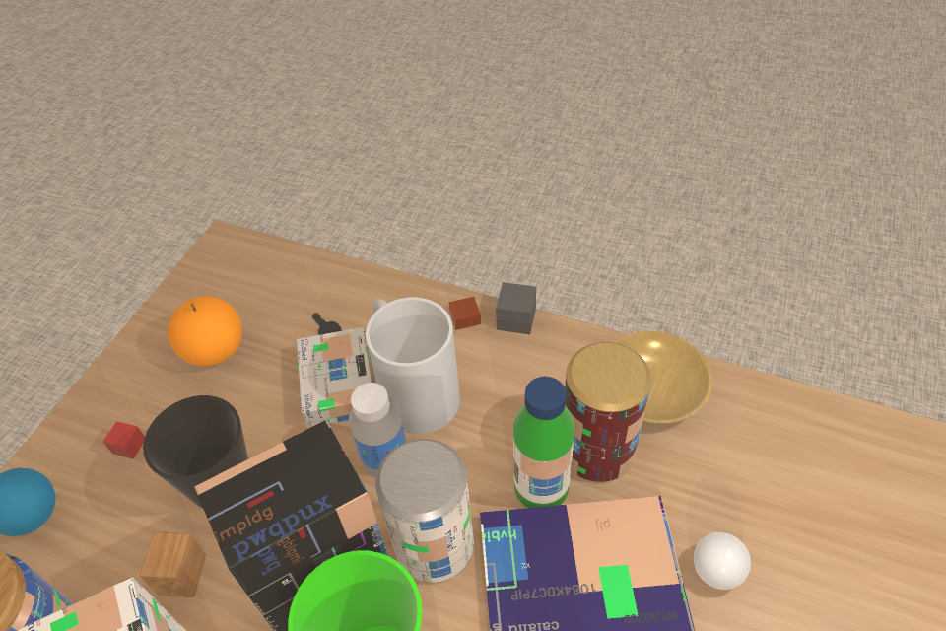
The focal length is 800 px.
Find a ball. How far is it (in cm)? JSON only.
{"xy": [721, 560], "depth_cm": 60.4}
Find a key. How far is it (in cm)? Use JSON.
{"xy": [325, 325], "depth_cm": 81.6}
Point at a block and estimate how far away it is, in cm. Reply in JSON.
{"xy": [124, 440], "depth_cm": 71.8}
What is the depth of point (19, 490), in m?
0.656
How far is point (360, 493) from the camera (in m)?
0.522
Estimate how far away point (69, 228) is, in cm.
196.8
